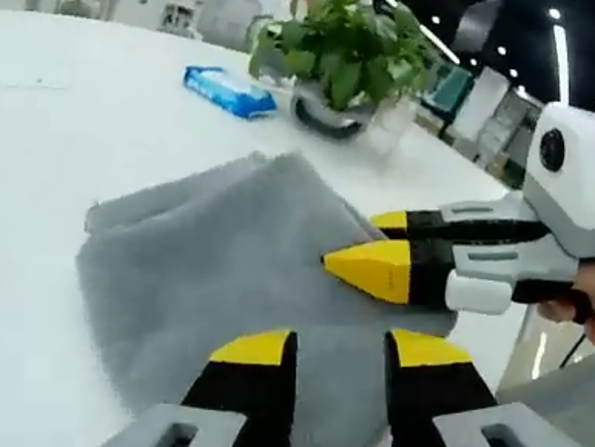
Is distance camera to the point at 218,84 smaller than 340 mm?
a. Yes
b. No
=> b
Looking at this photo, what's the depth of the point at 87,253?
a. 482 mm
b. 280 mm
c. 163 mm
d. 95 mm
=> c
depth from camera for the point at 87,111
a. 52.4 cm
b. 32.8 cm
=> b
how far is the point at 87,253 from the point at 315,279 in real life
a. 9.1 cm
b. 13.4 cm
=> b
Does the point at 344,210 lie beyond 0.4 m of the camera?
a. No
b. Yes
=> a
